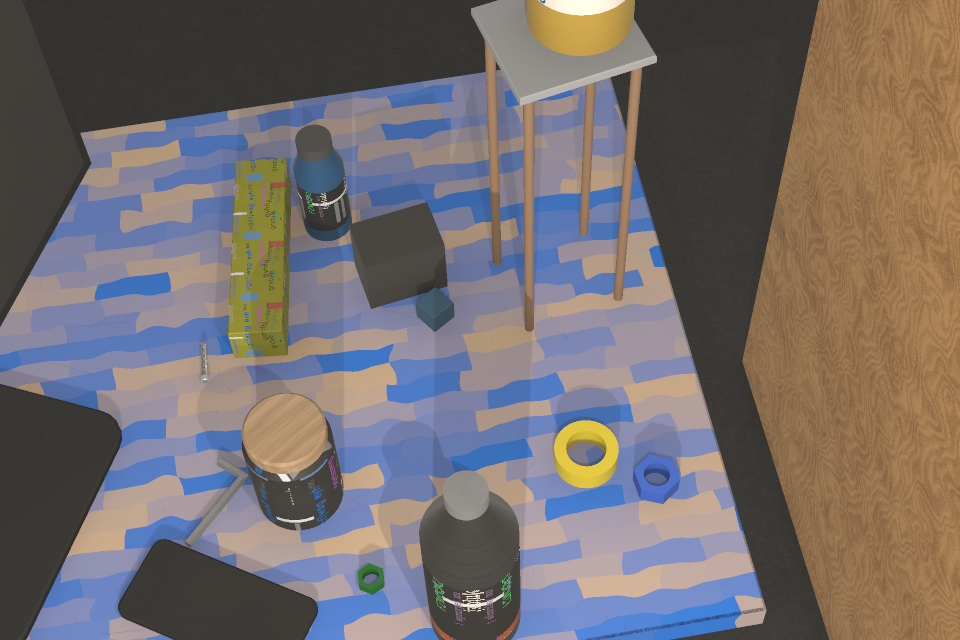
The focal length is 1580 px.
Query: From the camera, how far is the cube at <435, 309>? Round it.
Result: 4 ft.
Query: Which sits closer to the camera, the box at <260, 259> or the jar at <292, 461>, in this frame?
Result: The jar.
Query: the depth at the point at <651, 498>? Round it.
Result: 4 ft.
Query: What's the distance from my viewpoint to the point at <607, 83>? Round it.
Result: 5 ft.
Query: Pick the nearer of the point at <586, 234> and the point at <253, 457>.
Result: The point at <253, 457>.
